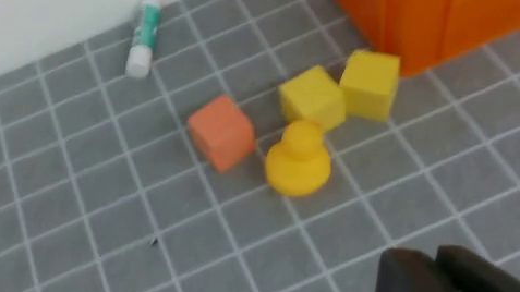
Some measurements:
Check whether the duck measures more than 80 mm from side to side.
[A] Yes
[B] No
Answer: B
